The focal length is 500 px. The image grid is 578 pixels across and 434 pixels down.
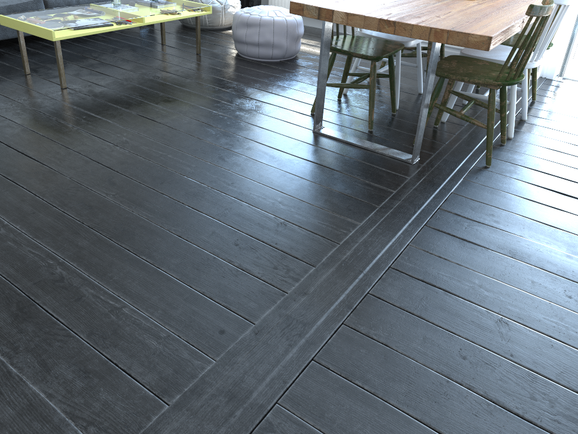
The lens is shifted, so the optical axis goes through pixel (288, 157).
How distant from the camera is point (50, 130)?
2666 mm

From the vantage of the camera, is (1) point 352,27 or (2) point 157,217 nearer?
(2) point 157,217

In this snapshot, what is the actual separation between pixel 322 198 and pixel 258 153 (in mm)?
512

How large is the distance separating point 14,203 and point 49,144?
0.56 meters

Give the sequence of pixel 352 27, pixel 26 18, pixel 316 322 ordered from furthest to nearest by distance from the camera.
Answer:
pixel 26 18, pixel 352 27, pixel 316 322

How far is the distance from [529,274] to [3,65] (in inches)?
142

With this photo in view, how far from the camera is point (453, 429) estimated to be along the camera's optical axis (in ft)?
4.07

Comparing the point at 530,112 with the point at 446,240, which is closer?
the point at 446,240

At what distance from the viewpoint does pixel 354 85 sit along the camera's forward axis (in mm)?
2917

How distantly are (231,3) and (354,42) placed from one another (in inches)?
92.7

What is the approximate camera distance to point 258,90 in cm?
346

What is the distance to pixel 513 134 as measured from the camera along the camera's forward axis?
2.93 meters

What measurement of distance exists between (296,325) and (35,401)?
0.72 metres

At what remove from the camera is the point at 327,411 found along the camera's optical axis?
126cm

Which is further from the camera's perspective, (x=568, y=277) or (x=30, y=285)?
(x=568, y=277)

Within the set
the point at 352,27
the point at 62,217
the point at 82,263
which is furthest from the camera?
the point at 352,27

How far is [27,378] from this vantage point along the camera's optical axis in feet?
4.27

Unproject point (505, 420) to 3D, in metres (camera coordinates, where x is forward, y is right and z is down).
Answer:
(1.27, 0.55, 0.67)

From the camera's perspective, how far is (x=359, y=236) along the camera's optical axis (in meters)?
1.96

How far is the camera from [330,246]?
1892 millimetres

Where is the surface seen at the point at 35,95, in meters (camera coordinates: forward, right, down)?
(3.12, -1.59, -0.39)

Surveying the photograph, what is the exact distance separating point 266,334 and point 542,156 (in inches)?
78.8

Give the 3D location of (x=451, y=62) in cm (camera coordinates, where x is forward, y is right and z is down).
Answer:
(271, 88, -52)
